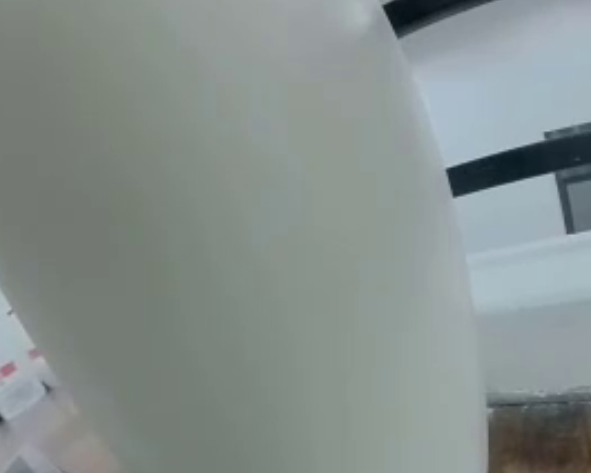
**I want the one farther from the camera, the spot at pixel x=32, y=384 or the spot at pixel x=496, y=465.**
the spot at pixel x=32, y=384

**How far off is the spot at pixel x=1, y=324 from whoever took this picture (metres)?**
1.48 metres

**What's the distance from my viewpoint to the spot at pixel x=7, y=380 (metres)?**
1.35 metres

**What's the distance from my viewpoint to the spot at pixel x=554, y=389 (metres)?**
0.31 metres

